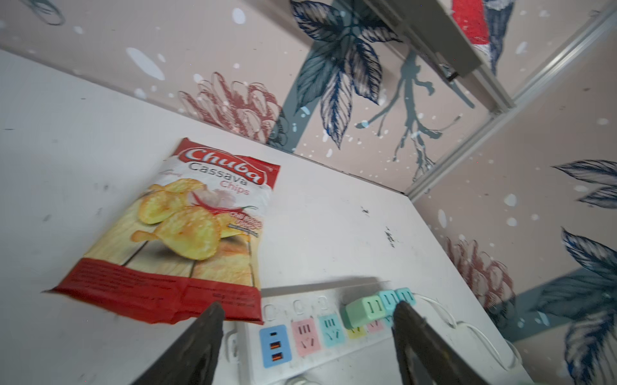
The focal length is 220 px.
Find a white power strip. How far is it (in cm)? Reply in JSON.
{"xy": [296, 341], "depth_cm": 25.2}
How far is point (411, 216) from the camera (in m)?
0.77
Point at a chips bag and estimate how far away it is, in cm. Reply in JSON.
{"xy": [172, 260], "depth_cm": 23.3}
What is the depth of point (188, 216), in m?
0.26
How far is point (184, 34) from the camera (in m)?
0.40
